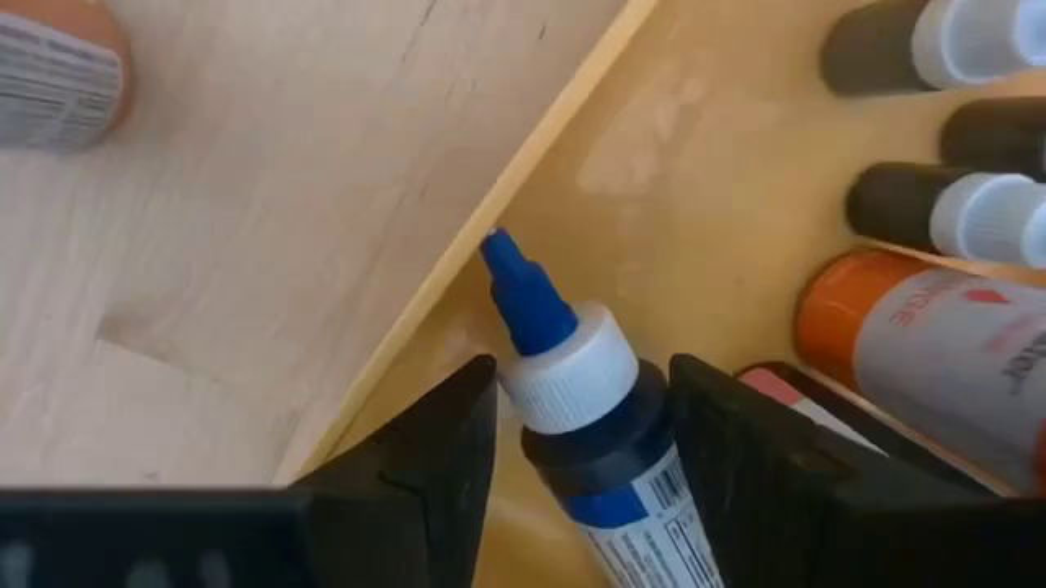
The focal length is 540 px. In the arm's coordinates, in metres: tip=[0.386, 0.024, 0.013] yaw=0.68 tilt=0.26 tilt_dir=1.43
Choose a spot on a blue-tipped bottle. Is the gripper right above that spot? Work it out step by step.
Blue-tipped bottle: at (585, 391)
Where the gripper would land: (575, 386)
Offset right in the image ≈ -0.003 m
Offset up in the image ≈ 0.005 m
Image right, in the arm's axes = (cos(yaw), sin(yaw)) = (cos(0.68), sin(0.68)) = (0.778, 0.629)
Image up, in the arm's axes = (-sin(yaw), cos(yaw)) = (-0.629, 0.778)
Move = offset right · image right + offset up · image up = -0.003 · (0.778, 0.629) + 0.005 · (-0.629, 0.778) = (-0.005, 0.002) m
Goal = tip + move = (0.386, 0.024) + (-0.005, 0.002) = (0.381, 0.026) m
Length of the move = √((-0.005)² + 0.002²) = 0.005 m
Lined up (within 0.02 m)? 0.005 < 0.02, so yes
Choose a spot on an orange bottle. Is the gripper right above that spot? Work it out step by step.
Orange bottle: at (920, 332)
Where the gripper would land: (575, 386)
Offset right in the image ≈ 0.068 m
Offset up in the image ≈ 0.012 m
Image right, in the arm's axes = (cos(yaw), sin(yaw)) = (cos(0.68), sin(0.68)) = (0.778, 0.629)
Image up, in the arm's axes = (-sin(yaw), cos(yaw)) = (-0.629, 0.778)
Move = offset right · image right + offset up · image up = 0.068 · (0.778, 0.629) + 0.012 · (-0.629, 0.778) = (0.045, 0.052) m
Goal = tip + move = (0.386, 0.024) + (0.045, 0.052) = (0.431, 0.076) m
Length of the move = √(0.045² + 0.052²) = 0.069 m
Lined up (within 0.02 m)? 0.069 ≥ 0.02, so no
